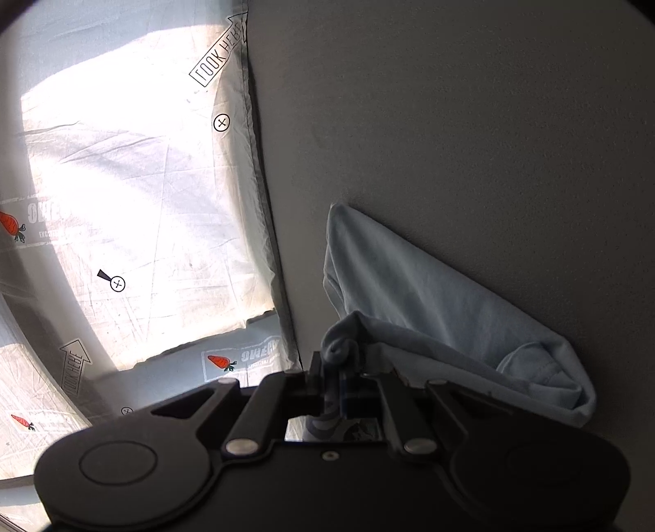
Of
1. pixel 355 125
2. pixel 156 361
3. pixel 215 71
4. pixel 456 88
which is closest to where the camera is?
pixel 456 88

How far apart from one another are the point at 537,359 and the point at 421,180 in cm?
12.3

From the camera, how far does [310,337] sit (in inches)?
20.29

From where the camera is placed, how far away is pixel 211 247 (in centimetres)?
46.7

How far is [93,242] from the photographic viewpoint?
347mm

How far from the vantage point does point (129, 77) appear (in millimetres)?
284

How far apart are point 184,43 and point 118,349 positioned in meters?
0.511

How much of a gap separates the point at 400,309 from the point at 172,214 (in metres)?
0.373

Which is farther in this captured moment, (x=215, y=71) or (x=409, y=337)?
(x=215, y=71)

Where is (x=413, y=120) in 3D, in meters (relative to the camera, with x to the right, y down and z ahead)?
(0.048, -0.099, 0.161)

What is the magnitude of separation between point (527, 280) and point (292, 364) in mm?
590

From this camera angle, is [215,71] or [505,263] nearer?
[505,263]

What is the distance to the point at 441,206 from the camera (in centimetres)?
17.0

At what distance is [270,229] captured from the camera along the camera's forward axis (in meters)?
0.492

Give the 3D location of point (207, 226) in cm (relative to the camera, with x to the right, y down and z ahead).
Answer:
(-20.3, -9.3, 45.3)

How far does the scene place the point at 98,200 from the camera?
33.0 centimetres

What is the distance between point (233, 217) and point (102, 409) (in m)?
0.476

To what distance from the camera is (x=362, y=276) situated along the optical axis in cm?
24.2

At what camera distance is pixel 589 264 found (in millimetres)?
98

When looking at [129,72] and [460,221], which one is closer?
[460,221]

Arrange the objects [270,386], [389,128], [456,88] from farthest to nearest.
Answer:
1. [389,128]
2. [456,88]
3. [270,386]

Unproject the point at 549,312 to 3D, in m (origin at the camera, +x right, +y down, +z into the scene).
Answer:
(0.107, 0.014, 0.124)

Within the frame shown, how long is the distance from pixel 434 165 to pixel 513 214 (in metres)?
0.057
